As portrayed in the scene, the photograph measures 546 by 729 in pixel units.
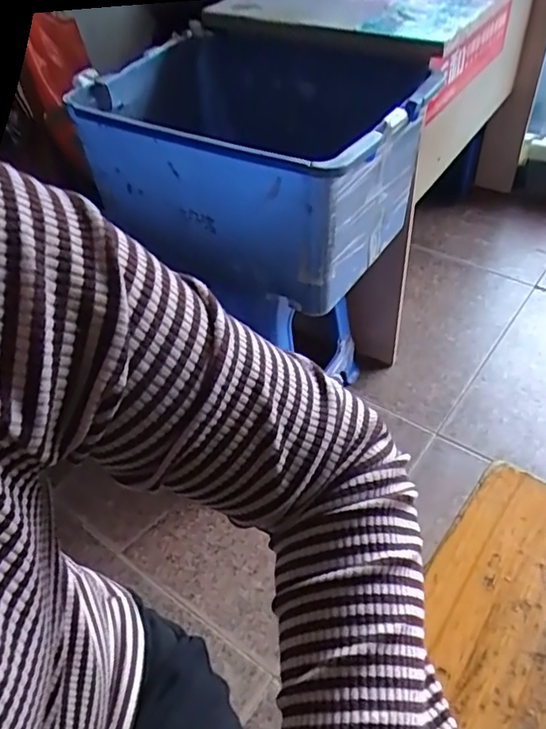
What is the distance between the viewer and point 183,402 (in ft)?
0.755

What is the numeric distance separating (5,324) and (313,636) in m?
0.187

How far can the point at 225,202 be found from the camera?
86.7 centimetres

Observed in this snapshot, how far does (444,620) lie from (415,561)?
55mm

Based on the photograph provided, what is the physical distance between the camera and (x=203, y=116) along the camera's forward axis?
3.690 ft

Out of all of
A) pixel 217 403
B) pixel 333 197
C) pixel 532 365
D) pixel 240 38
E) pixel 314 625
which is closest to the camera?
pixel 217 403

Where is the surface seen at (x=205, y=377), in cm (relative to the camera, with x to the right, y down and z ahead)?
(-2.7, 0.5, 23.2)

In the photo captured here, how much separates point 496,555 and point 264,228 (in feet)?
2.054

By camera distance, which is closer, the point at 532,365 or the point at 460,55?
the point at 460,55

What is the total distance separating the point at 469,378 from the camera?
137.8cm

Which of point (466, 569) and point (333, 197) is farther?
point (333, 197)

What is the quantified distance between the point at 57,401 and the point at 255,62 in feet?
3.375

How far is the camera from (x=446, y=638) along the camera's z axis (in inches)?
11.83

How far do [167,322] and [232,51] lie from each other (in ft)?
3.251

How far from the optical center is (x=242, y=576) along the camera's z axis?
110.7 centimetres

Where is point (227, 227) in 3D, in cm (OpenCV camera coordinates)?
(-7.1, -21.3, 89.7)

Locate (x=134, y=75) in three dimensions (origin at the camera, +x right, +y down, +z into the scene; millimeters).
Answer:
(-241, -504, 1004)

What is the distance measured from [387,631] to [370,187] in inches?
27.51

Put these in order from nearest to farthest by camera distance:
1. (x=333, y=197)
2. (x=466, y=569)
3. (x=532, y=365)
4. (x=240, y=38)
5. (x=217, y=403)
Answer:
1. (x=217, y=403)
2. (x=466, y=569)
3. (x=333, y=197)
4. (x=240, y=38)
5. (x=532, y=365)

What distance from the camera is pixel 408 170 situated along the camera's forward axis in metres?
0.992

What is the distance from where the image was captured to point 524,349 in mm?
1483

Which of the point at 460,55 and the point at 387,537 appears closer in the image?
the point at 387,537

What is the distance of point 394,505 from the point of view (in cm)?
28.2
